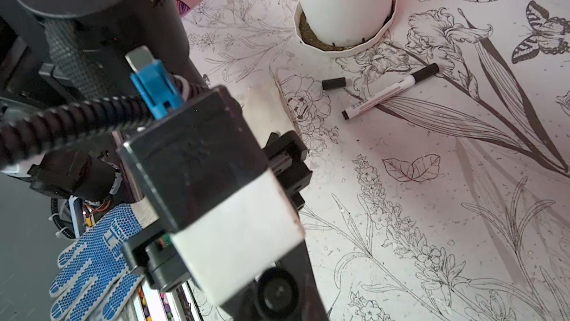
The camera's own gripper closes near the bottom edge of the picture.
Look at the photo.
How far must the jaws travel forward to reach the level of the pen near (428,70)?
34.4 cm.
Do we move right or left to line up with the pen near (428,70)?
Right.
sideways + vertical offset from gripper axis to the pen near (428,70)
Right 20.9 cm, down 3.7 cm.
